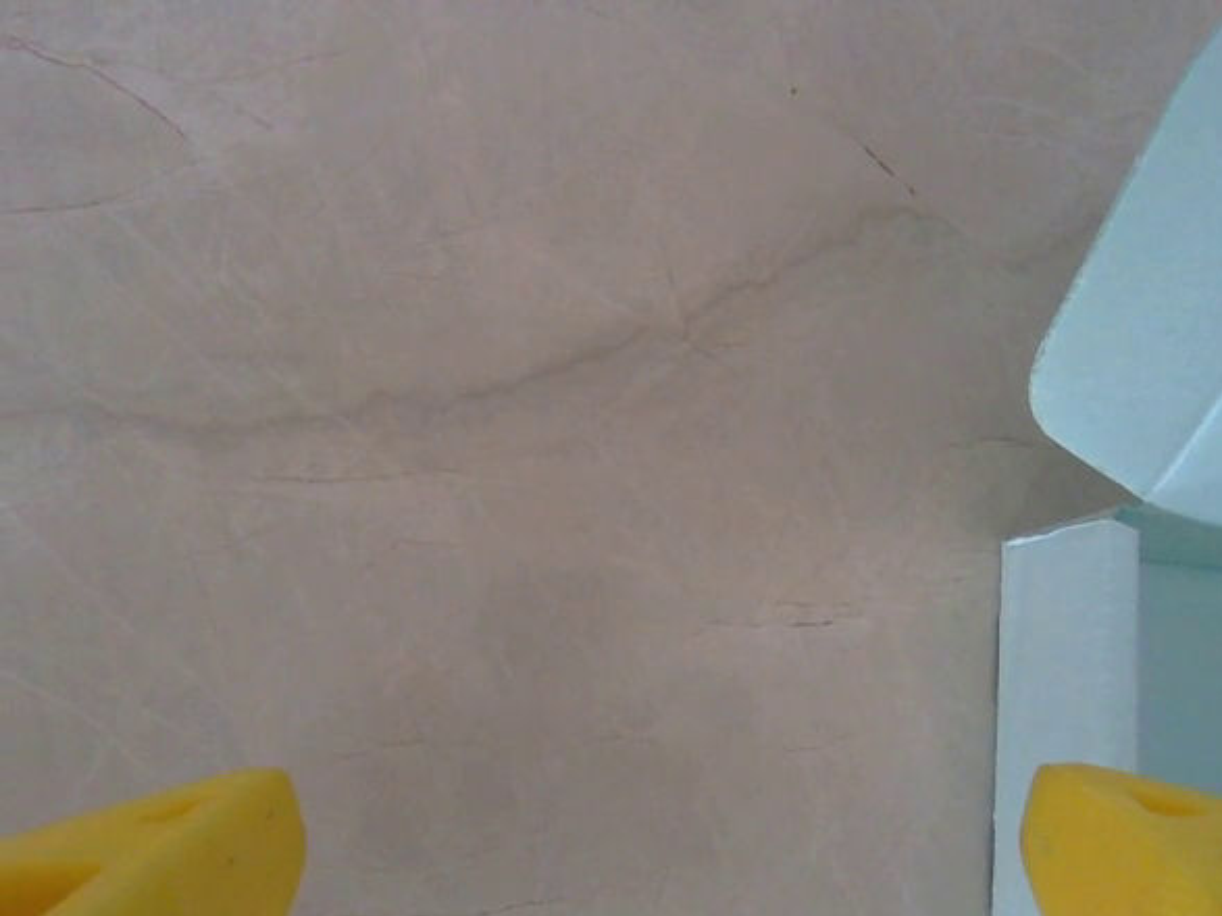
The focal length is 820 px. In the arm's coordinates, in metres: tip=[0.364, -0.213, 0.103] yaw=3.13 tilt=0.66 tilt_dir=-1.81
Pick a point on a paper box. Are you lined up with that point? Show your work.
Paper box: at (1168, 623)
Where the gripper would land if lowered vertically: (590, 741)
Offset right in the picture ≈ 0.139 m
Offset up in the picture ≈ 0.024 m
Picture right, in the arm's axes = (cos(yaw), sin(yaw)) = (cos(3.13), sin(3.13)) = (-1.000, 0.012)
Picture up, in the arm's axes = (-sin(yaw), cos(yaw)) = (-0.012, -1.000)
Move = offset right · picture right + offset up · picture up = 0.139 · (-1.000, 0.012) + 0.024 · (-0.012, -1.000) = (-0.139, -0.022) m
Target = tip + move = (0.364, -0.213) + (-0.139, -0.022) = (0.225, -0.235) m
Distance to move = √((-0.139)² + (-0.022)²) = 0.141 m
Lined up (within 0.02 m)? 0.141 ≥ 0.02, so no
